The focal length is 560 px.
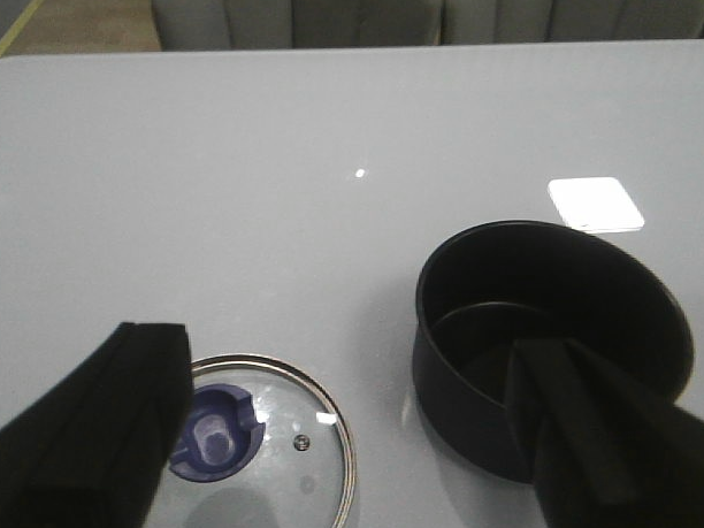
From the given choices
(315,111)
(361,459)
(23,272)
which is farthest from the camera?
(315,111)

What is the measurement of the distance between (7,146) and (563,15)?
98.2 centimetres

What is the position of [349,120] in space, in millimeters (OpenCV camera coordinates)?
(-4, -176, 682)

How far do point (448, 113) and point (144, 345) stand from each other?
2.147ft

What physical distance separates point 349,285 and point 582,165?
1.054 feet

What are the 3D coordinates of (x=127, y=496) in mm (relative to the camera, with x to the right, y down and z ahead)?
(-31, 32, 79)

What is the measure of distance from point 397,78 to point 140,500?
73.5 cm

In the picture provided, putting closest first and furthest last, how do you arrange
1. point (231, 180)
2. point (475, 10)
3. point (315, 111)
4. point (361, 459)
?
point (361, 459) < point (231, 180) < point (315, 111) < point (475, 10)

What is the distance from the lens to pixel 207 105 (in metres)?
0.70

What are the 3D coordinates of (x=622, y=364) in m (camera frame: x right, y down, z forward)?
(0.195, 0.072, 0.412)

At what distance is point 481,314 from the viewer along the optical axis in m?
0.48

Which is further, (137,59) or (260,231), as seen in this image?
(137,59)

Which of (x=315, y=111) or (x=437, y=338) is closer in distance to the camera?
(x=437, y=338)

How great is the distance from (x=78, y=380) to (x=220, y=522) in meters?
0.31

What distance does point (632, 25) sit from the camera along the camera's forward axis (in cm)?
105.1

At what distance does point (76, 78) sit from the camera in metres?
0.73

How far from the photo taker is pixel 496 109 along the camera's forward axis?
707mm

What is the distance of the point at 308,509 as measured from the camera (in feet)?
1.20

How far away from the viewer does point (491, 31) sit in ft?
3.49

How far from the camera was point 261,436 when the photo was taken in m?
0.34

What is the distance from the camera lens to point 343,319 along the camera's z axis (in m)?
0.47

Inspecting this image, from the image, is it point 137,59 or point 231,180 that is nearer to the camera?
point 231,180

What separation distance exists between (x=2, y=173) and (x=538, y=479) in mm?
649
